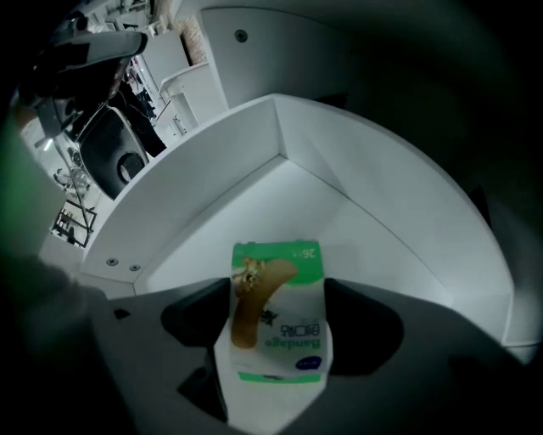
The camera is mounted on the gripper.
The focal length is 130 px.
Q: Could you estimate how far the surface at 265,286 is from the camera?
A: 8.5 centimeters
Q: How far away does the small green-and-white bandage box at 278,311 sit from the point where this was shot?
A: 7.5 centimeters
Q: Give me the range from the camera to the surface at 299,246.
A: 9.8 centimeters
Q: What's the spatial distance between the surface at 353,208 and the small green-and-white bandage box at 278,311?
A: 12.4 centimeters
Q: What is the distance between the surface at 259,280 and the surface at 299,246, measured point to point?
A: 4.0 centimeters
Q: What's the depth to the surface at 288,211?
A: 13.7 centimeters
